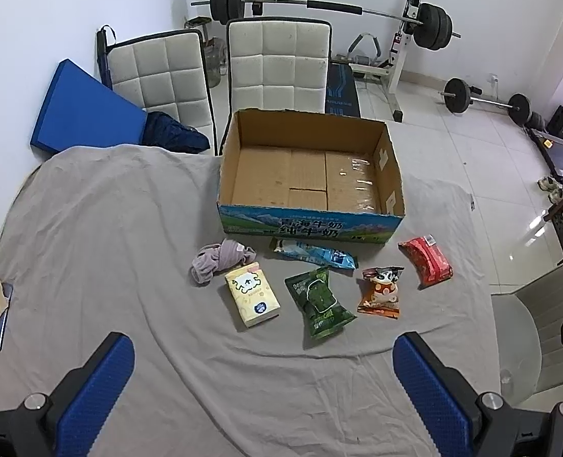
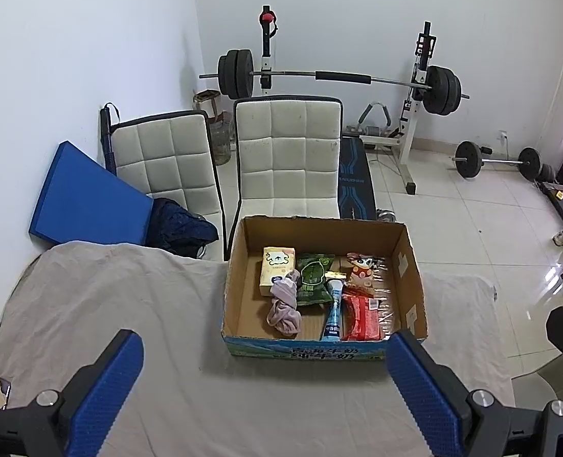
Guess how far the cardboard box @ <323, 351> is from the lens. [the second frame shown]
46.7cm

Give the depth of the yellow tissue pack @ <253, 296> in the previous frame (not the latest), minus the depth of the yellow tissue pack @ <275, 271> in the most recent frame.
-7.7cm

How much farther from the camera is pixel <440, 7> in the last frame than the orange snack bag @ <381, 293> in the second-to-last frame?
98.5cm

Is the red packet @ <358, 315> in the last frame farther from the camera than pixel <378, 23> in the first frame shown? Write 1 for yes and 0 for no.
0

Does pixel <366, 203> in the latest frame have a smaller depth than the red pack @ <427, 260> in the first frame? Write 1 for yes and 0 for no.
0

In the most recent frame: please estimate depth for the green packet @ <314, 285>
56.7cm

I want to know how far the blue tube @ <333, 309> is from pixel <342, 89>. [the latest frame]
182.6cm

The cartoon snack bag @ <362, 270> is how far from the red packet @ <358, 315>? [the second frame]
9.3cm

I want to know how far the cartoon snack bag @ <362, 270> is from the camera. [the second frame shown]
58.0cm

